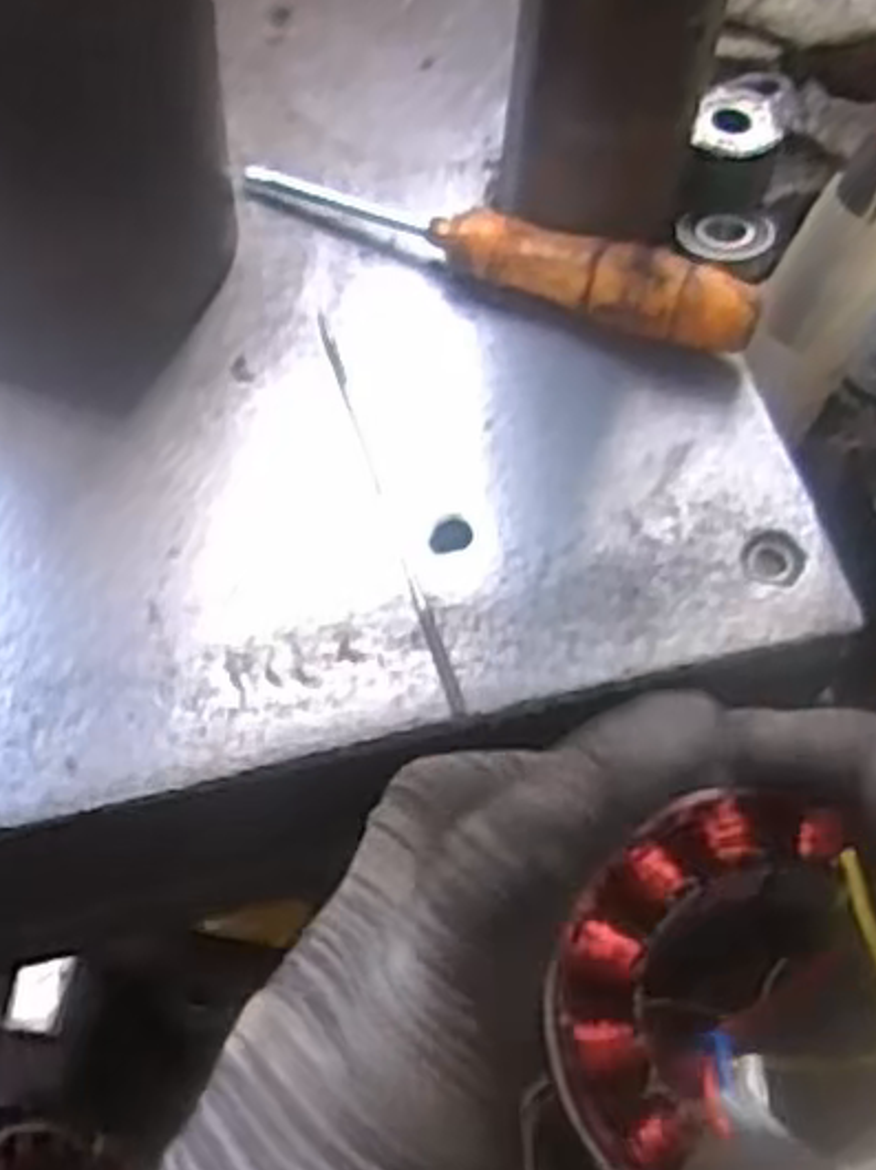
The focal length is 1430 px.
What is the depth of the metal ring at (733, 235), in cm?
51.0
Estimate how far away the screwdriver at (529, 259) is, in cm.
50.5
